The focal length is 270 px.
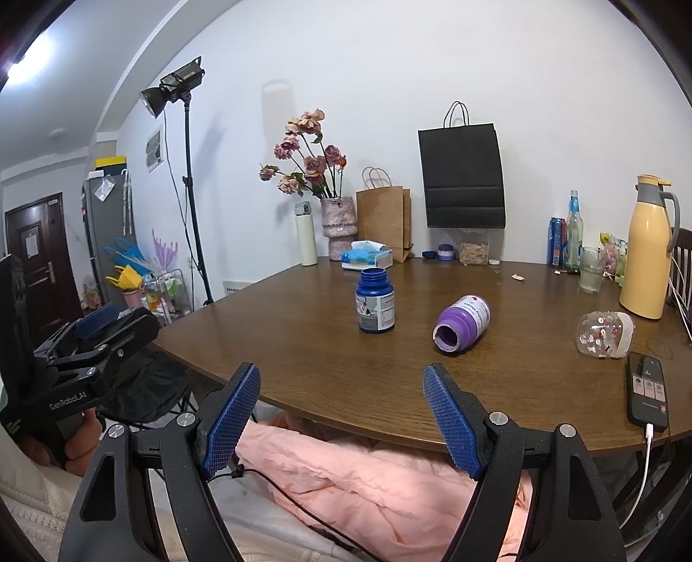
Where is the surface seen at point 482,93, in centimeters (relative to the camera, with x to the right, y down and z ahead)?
(48.5, -68.8, 62.3)

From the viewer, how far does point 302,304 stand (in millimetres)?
601

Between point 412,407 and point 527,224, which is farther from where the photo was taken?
point 527,224

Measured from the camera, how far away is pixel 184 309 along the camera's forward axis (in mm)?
1845

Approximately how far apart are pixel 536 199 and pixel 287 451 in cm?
97.8

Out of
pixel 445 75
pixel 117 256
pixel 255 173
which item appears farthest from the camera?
pixel 117 256

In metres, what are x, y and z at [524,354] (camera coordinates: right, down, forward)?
(0.261, 0.087, 0.307)

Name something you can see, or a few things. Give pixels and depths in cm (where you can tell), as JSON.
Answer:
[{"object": "glass", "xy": [591, 269]}, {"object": "tissue box", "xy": [366, 256], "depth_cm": 79.1}, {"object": "cable", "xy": [648, 436]}, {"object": "blue bottle", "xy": [375, 300], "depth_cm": 41.2}, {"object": "purple bottle", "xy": [461, 324], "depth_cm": 33.0}, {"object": "yellow jug", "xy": [646, 248]}]

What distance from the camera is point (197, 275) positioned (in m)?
1.69

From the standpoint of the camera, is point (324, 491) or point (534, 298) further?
point (534, 298)

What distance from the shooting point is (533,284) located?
1.823 feet

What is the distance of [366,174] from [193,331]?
80.6 centimetres

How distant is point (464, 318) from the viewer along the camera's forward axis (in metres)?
0.33

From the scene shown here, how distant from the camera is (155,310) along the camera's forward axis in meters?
1.72

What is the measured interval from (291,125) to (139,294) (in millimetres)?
2028

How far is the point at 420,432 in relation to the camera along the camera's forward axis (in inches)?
8.94

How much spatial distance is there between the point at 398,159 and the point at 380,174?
0.09 m

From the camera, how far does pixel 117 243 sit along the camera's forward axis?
187.6cm
